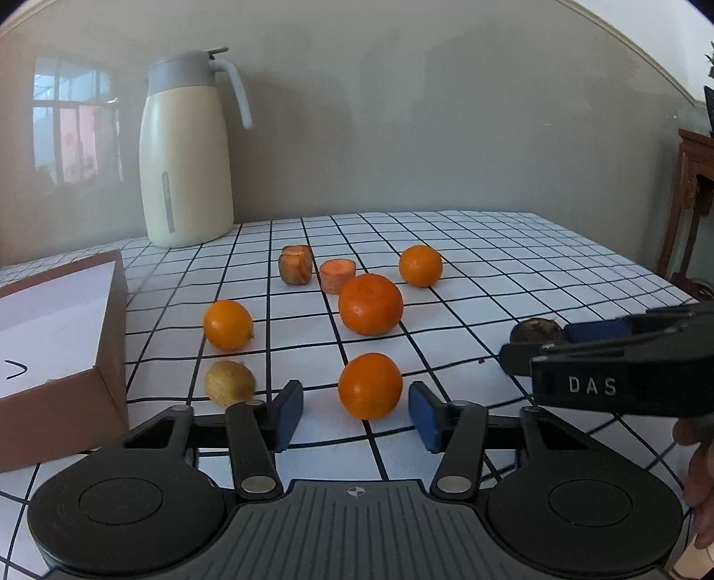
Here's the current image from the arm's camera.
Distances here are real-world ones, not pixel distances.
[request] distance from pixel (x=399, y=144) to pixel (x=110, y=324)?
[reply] ~504 mm
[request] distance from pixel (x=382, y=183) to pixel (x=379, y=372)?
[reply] ~459 mm
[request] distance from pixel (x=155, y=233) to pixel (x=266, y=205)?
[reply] ~191 mm
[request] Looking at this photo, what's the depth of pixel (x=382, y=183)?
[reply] ~541 mm
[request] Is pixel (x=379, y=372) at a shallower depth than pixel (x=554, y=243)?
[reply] yes
